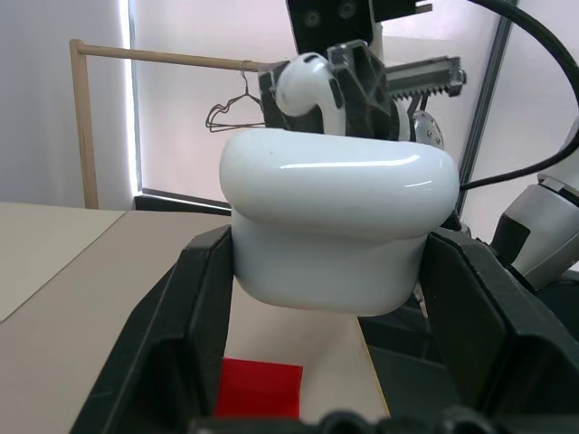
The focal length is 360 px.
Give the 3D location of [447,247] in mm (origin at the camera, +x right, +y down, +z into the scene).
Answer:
(37, 7, 83)

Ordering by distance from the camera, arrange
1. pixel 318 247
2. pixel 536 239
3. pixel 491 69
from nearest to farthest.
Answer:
1. pixel 318 247
2. pixel 536 239
3. pixel 491 69

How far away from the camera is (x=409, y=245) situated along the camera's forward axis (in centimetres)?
8.7

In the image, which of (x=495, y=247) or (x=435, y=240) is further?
(x=495, y=247)

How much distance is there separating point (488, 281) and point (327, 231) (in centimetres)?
3.4

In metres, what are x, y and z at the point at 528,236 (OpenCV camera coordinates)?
(0.206, 0.016, 0.304)

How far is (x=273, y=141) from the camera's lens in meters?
0.080

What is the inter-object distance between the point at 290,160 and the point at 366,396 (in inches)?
11.44

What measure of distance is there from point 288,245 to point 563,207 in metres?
0.303

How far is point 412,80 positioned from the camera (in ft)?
0.545

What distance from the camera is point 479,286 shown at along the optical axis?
6.8cm

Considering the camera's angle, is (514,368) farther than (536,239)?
No

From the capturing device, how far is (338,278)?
0.092m

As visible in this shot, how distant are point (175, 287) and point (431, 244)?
6.3 centimetres

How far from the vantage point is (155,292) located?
0.069m

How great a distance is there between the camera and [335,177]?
0.075 meters

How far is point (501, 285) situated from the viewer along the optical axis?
67 millimetres

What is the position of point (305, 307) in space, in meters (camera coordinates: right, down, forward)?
(0.004, 0.024, 0.096)

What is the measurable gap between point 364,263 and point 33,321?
0.422m

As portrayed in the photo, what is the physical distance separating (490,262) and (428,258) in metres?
0.020

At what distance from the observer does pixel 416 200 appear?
74 millimetres

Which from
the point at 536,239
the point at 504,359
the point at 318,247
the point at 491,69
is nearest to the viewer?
the point at 504,359
